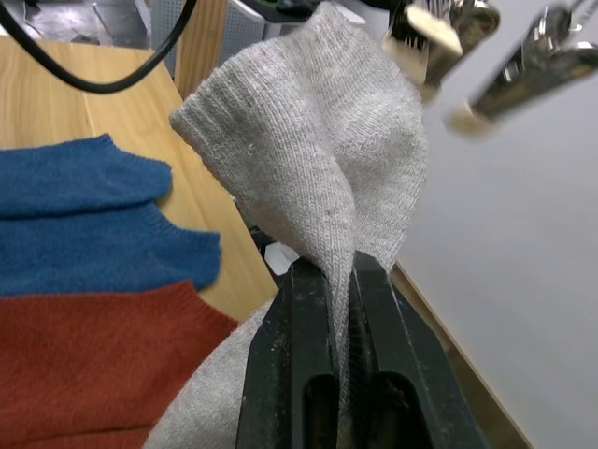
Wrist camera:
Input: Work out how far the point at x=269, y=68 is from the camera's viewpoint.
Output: 90 mm.
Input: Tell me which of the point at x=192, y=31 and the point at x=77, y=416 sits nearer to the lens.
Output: The point at x=77, y=416.
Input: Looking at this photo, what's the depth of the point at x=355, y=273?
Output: 78 mm.
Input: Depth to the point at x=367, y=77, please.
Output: 123 mm.
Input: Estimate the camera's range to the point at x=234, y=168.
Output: 98 mm.
